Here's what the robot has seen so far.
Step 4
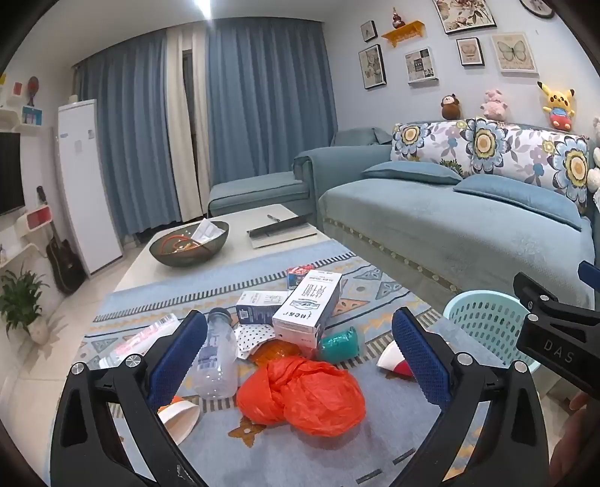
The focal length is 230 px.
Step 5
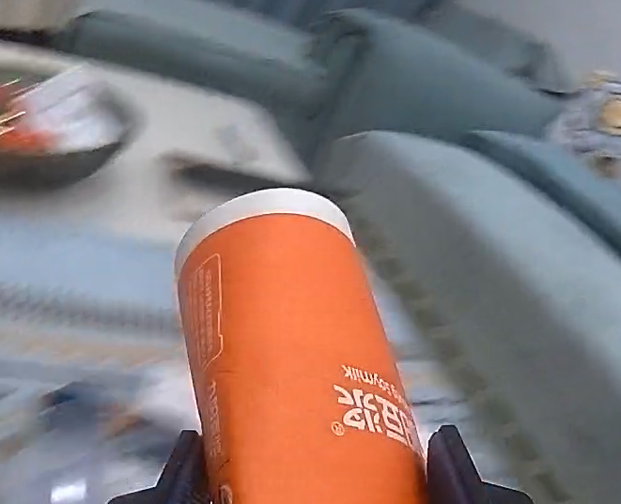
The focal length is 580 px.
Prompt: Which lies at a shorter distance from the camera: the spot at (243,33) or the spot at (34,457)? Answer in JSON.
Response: {"result": "spot at (34,457)"}

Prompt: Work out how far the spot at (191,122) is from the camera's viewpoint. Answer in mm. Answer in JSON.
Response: {"result_mm": 893}

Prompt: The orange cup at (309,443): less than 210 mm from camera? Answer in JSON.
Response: {"result": true}

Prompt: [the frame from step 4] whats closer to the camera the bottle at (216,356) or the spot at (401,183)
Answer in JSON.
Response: {"result": "bottle at (216,356)"}

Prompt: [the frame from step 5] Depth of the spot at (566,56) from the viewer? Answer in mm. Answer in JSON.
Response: {"result_mm": 1923}

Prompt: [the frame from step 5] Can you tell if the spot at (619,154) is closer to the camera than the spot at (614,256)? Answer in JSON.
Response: {"result": false}

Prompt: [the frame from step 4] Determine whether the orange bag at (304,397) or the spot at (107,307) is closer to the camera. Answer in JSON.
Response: {"result": "orange bag at (304,397)"}

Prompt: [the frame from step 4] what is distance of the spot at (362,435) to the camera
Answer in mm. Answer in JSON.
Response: {"result_mm": 173}

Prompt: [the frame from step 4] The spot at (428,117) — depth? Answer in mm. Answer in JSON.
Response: {"result_mm": 1350}

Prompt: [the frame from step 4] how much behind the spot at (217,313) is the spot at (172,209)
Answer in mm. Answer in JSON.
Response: {"result_mm": 1790}

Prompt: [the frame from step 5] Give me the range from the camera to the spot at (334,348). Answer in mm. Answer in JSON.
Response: {"result_mm": 116}

